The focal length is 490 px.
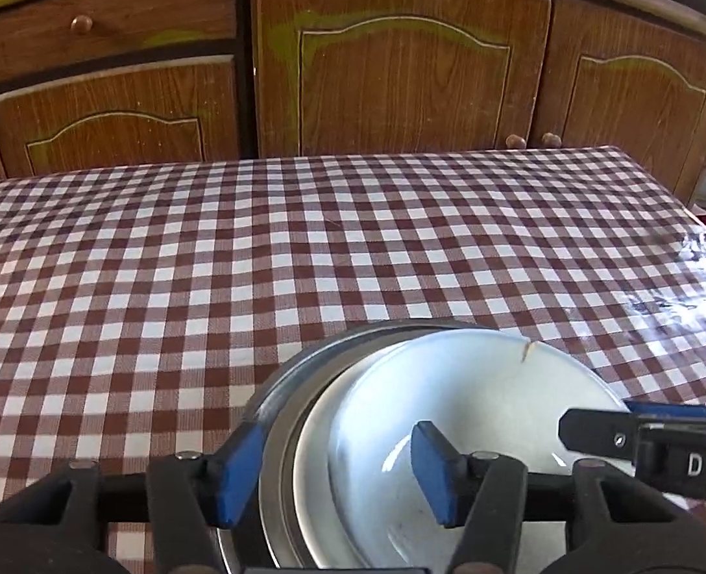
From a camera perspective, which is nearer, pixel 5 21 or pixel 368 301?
pixel 368 301

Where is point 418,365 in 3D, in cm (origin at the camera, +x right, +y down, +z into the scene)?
(2.7, 3.1, 19.3)

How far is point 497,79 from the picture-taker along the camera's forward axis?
57.9cm

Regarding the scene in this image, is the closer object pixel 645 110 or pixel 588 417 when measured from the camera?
pixel 588 417

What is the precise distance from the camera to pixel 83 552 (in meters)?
0.060

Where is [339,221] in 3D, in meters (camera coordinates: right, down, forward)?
(-0.011, -0.057, 0.415)

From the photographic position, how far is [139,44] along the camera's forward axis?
0.512m

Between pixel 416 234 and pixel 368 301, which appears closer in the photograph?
pixel 368 301

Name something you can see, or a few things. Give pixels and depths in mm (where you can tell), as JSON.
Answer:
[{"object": "white bowl", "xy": [482, 393]}, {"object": "steel bowl", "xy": [303, 463], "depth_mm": 166}, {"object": "wider steel dish", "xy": [300, 364]}, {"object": "checked table", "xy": [145, 282], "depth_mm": 347}]

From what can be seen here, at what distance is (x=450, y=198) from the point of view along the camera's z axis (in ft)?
1.492

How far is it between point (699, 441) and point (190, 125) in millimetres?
633

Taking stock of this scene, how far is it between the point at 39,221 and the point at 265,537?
16.21 inches

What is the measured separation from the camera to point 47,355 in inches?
11.18

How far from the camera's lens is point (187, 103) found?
573 mm

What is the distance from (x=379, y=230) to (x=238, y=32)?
0.337 meters

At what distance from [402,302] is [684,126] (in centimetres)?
64.9

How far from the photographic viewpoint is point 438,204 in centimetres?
44.3

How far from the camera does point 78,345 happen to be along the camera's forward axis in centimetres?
29.4
